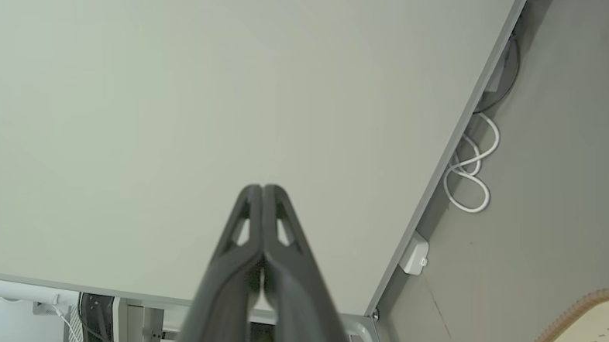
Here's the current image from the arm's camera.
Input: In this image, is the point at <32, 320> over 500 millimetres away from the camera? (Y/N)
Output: Y
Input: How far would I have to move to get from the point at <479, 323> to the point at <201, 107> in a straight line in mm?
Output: roughly 671 millimetres
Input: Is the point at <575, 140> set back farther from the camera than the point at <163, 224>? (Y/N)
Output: N
